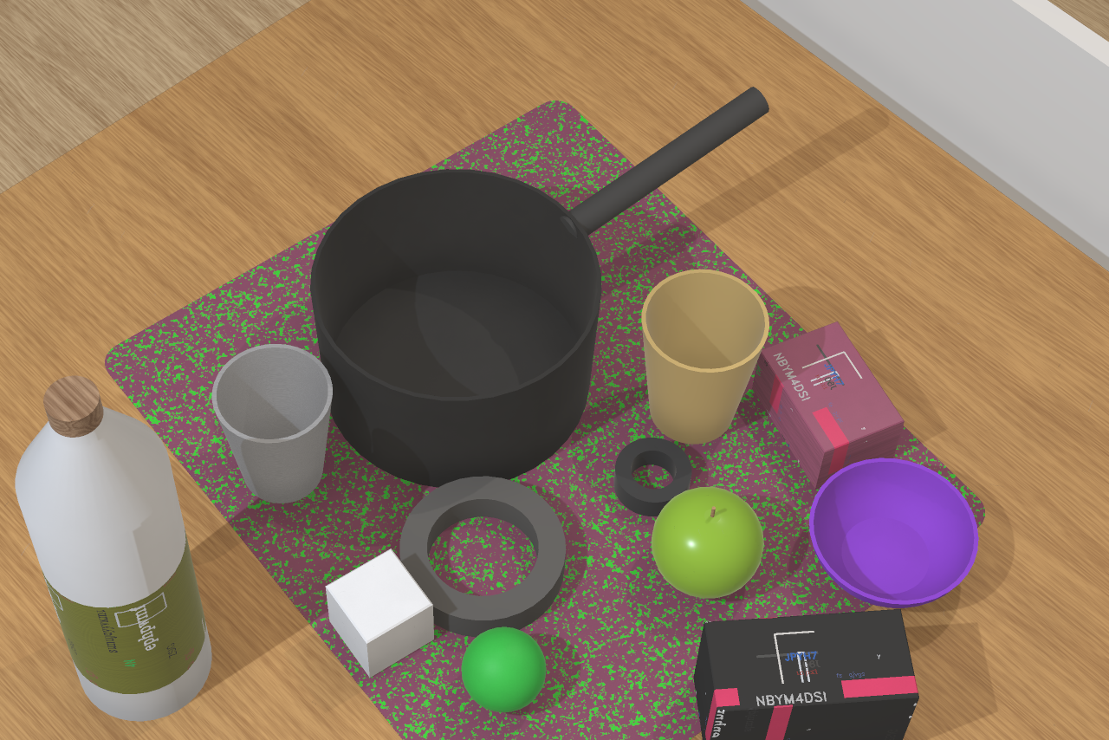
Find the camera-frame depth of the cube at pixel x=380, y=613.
Somewhere near 4.4 feet.
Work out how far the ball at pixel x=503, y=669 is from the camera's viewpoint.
I'd say 4.4 feet.
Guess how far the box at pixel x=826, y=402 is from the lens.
It's roughly 4.8 feet from the lens.
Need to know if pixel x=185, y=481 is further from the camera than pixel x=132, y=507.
yes
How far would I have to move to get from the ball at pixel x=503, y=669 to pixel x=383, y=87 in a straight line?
About 1.8 feet, straight-line.
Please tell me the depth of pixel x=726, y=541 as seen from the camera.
Close to 4.5 feet.
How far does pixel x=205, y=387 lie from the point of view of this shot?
It's about 5.0 feet away.
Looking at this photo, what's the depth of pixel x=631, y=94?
The depth is 5.5 feet.
